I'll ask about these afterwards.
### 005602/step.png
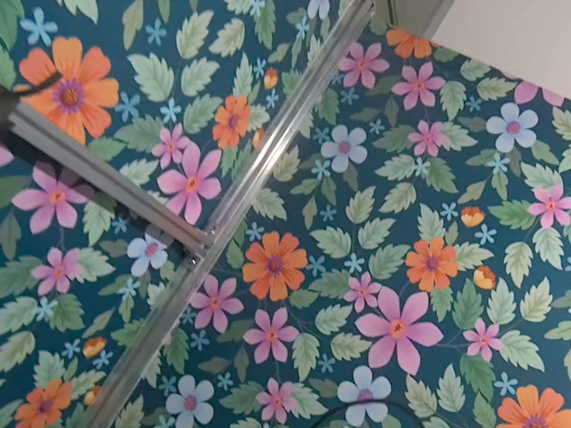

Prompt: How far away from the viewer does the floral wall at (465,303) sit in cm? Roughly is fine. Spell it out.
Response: seventy-five centimetres

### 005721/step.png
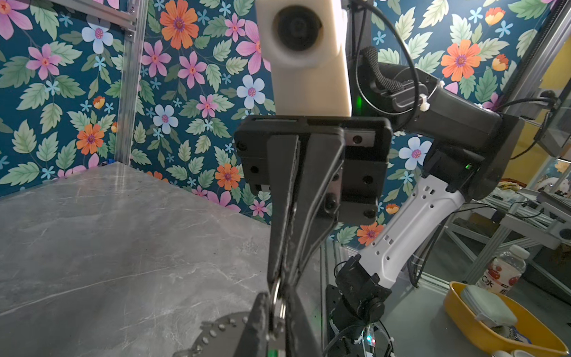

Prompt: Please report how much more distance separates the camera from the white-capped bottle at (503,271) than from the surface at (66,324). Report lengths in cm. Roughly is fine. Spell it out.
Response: forty centimetres

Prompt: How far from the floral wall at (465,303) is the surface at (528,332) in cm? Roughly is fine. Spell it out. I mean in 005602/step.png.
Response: eleven centimetres

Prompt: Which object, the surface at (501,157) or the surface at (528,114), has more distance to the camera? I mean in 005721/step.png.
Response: the surface at (528,114)

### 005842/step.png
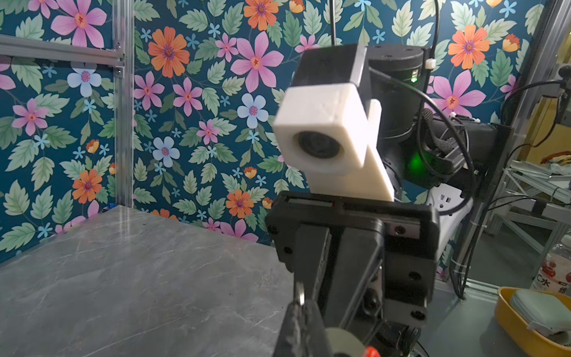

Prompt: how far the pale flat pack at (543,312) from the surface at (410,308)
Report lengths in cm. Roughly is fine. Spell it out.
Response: sixty-six centimetres

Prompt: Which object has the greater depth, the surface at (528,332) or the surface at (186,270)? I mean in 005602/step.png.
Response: the surface at (186,270)

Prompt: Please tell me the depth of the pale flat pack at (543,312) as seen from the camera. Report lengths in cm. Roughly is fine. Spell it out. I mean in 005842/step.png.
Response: fifty-five centimetres

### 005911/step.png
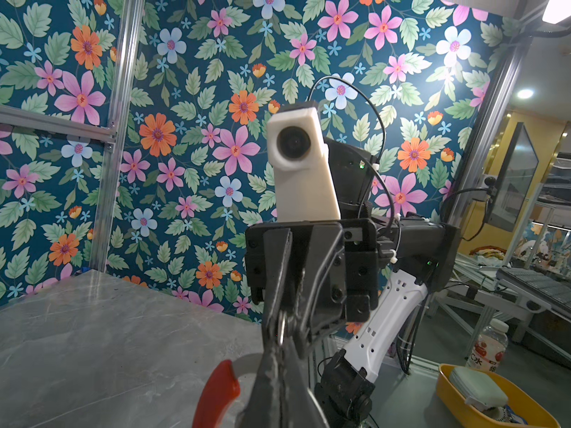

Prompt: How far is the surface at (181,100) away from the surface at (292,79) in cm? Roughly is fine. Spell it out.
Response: thirty-four centimetres

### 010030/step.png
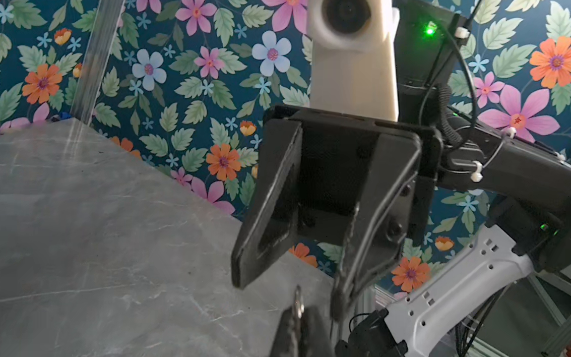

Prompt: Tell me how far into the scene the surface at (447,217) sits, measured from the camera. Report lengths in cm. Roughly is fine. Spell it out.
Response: seventy-three centimetres

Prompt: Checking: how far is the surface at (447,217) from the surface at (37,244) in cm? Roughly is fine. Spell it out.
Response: seventy-four centimetres

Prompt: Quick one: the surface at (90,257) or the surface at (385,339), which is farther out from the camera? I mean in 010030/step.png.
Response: the surface at (90,257)

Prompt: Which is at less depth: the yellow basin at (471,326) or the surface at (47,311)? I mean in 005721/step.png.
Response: the surface at (47,311)

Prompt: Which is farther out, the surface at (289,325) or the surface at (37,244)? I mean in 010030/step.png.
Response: the surface at (37,244)

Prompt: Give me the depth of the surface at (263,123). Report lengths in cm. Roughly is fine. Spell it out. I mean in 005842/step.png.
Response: seventy-four centimetres

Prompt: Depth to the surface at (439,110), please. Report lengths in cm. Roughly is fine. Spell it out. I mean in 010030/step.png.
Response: twenty-five centimetres

